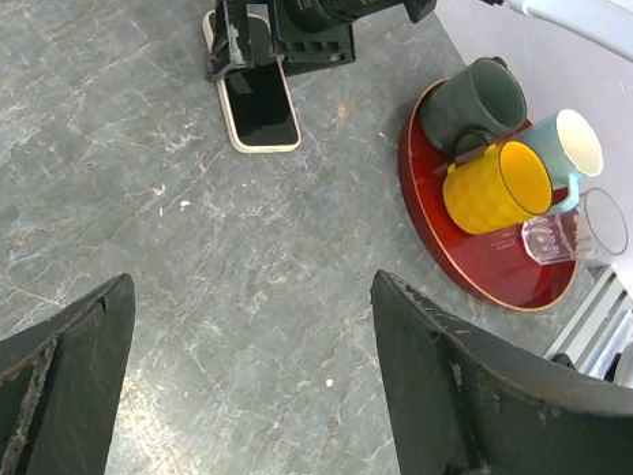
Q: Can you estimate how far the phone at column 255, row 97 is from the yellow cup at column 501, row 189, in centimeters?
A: Close to 27.0 centimeters.
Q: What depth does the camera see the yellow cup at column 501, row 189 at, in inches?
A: Roughly 21.7 inches.
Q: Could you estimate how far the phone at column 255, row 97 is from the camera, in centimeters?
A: It's 52.3 centimeters away.
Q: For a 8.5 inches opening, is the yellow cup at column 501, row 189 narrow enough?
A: Yep
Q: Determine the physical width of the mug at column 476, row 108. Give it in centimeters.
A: About 11.6 centimeters.
